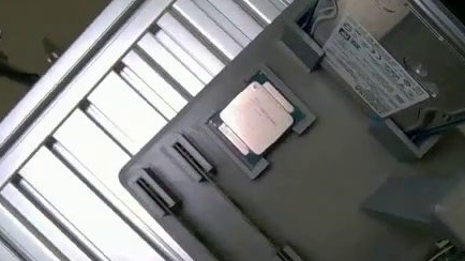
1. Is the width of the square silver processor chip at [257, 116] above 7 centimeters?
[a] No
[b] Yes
[a] No
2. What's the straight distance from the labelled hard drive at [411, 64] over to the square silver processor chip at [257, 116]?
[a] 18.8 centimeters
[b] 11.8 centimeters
[b] 11.8 centimeters
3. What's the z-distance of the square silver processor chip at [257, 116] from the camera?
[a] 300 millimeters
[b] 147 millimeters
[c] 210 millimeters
[a] 300 millimeters
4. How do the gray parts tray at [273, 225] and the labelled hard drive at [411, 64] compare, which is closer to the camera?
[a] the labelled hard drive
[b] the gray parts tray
[a] the labelled hard drive
